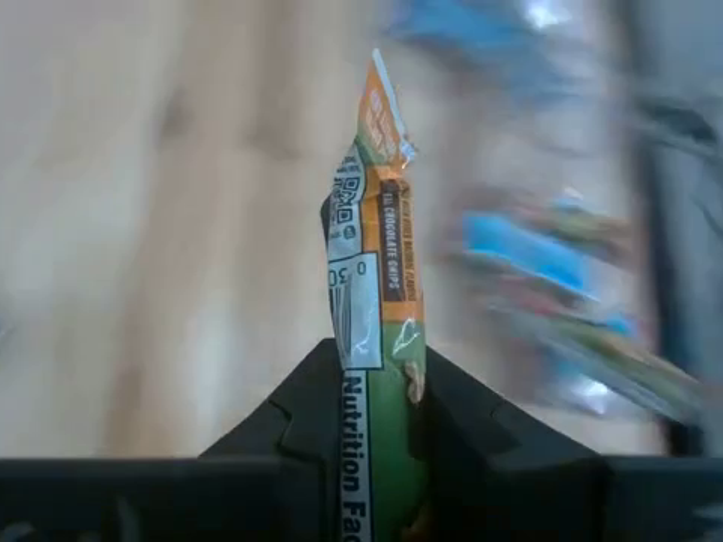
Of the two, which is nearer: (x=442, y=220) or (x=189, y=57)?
(x=189, y=57)

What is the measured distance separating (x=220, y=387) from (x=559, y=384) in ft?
0.72

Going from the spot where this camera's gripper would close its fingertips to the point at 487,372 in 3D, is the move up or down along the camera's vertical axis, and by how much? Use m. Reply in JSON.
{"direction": "down", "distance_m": 0.041}

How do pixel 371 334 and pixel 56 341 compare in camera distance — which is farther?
pixel 56 341

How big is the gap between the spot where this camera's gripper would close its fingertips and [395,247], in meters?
0.03

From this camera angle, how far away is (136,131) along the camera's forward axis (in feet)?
0.69

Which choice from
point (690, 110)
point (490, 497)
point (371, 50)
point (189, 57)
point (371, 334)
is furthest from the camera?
point (690, 110)

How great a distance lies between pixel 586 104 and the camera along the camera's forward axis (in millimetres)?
415

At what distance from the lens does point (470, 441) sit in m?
0.06

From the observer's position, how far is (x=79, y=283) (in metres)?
0.19

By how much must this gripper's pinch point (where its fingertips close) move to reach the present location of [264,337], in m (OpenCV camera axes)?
(-0.047, 0.012, 0.117)

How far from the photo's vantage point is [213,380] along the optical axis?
209 millimetres

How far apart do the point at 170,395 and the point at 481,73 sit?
0.29m

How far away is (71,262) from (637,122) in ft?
1.54

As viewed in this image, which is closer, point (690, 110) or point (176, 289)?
point (176, 289)

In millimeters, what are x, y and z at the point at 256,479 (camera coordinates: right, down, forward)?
(-8, 15, 34)

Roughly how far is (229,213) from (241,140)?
39 mm

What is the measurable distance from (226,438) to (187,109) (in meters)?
0.20

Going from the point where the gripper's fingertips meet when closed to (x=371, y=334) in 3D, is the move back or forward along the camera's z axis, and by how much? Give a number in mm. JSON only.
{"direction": "back", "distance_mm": 29}

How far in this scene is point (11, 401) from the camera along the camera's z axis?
0.17 metres

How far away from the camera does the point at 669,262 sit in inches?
16.74

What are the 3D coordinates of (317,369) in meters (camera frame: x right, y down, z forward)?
(-0.008, 0.018, 0.087)

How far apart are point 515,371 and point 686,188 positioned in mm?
269

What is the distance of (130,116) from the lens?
21.0 cm

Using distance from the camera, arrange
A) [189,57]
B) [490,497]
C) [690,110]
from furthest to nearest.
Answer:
[690,110] → [189,57] → [490,497]

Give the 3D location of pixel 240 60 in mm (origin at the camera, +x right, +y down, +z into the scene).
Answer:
(-63, -108, 247)

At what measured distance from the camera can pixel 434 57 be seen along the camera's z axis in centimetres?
32.7
